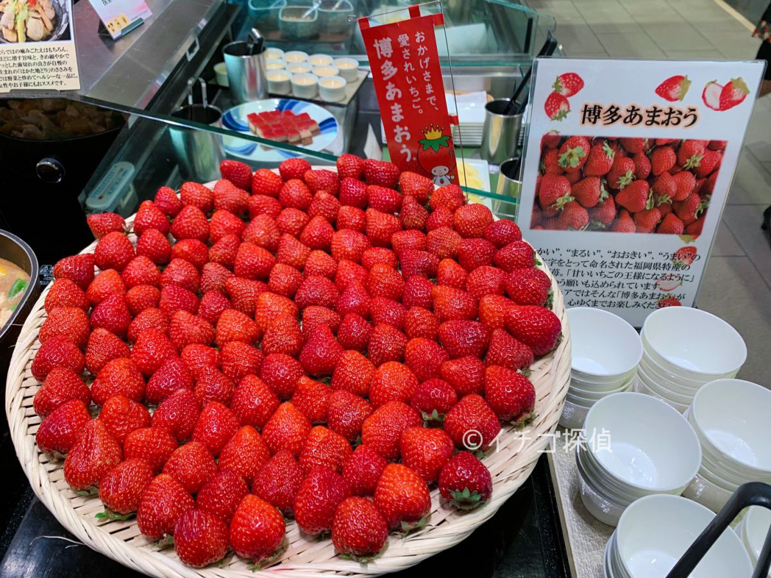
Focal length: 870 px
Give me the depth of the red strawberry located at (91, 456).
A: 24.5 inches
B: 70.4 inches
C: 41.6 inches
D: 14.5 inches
A: 24.5 inches
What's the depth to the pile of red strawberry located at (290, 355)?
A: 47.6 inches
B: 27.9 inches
B: 27.9 inches
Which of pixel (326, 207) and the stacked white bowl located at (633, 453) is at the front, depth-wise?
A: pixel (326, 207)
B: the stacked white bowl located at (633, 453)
B: the stacked white bowl located at (633, 453)
